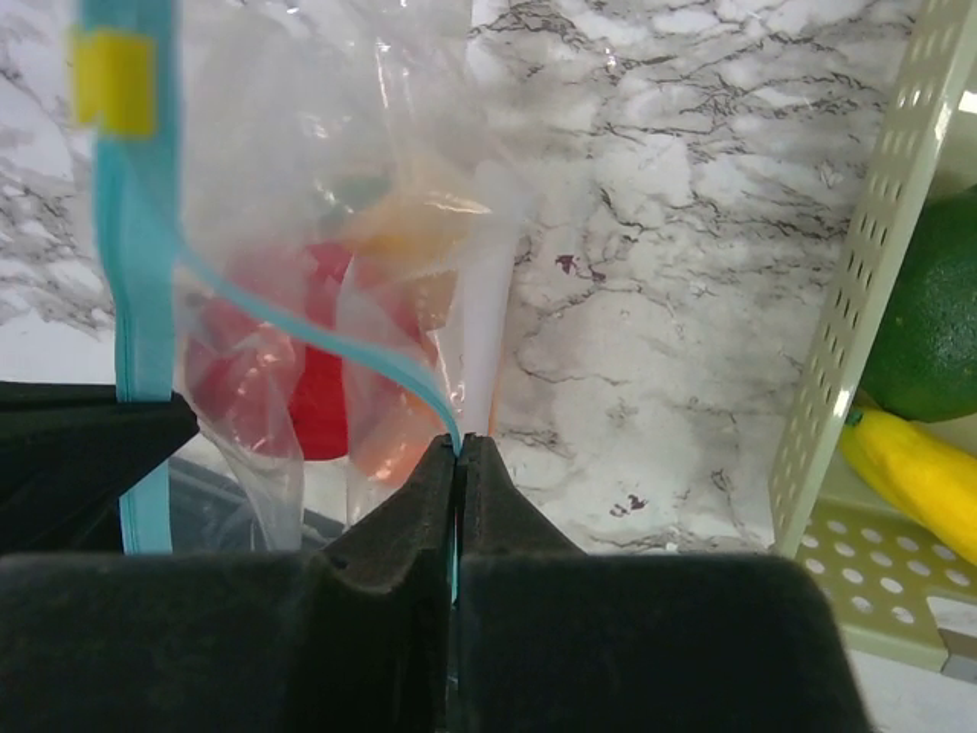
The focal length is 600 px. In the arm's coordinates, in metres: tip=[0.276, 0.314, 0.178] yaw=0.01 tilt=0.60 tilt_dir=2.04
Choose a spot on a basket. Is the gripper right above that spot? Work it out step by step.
Basket: pixel (877, 564)
Going straight down, the gripper lands at: (578, 304)
Offset right in the image ≈ 0.138 m
Offset up in the image ≈ -0.097 m
Image right, in the arm's axes = (cos(yaw), sin(yaw)) = (cos(0.01), sin(0.01)) = (1.000, 0.010)
Image up, in the arm's axes = (-sin(yaw), cos(yaw)) = (-0.010, 1.000)
Move = offset right × image right + offset up × image up = 0.138 × (1.000, 0.010) + (-0.097) × (-0.010, 1.000) = (0.139, -0.096) m
Goal = tip + move = (0.276, 0.314) + (0.139, -0.096) = (0.415, 0.218) m
Distance to move = √(0.139² + (-0.096)²) = 0.169 m
Lined up (within 0.02 m)? 0.169 ≥ 0.02, so no
